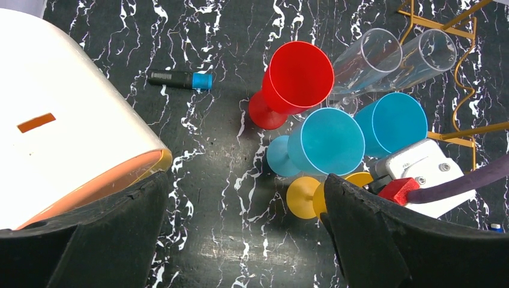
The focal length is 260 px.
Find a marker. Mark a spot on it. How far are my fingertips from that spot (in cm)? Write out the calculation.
Where the fingertips would meet: at (245, 177), depth ≈ 14.9 cm
Marker: at (177, 79), depth ≈ 43.5 cm
Forward = object depth − fingertip depth = 43.5 − 14.9 = 28.6 cm
Right of the fingertips ≈ -11.9 cm
Down from the fingertips ≈ -13.0 cm
Straight-line distance = √(forward² + right² + down²) = √(28.6² + (-11.9)² + (-13.0)²) = 33.6 cm
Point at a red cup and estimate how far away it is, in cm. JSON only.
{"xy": [298, 84], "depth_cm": 37.7}
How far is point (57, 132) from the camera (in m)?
0.185
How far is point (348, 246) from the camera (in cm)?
11.2
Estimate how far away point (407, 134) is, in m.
0.356
